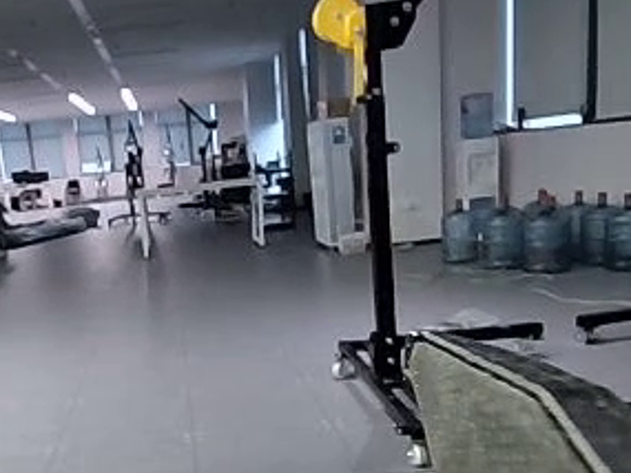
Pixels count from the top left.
- Find the depth of the point at (459,363).
- about 8.7 centimetres
- Guess how far the point at (443,456) is from the lens.
- about 8.9 centimetres
- What is the distance between the camera and the point at (536,387)?
- about 7.3 centimetres
- Looking at this photo, what's the depth of the point at (479,460)?
- about 8.0 centimetres
- What depth would a depth sensor at the camera report for the point at (609,443)?
- about 6.5 centimetres
- How far back from the lens is the point at (485,379)?
- about 8.0 centimetres
- I'm wondering how far the point at (459,363) is from the point at (479,460).
- about 1.2 centimetres
- depth from camera for the point at (497,440)
- about 7.7 centimetres
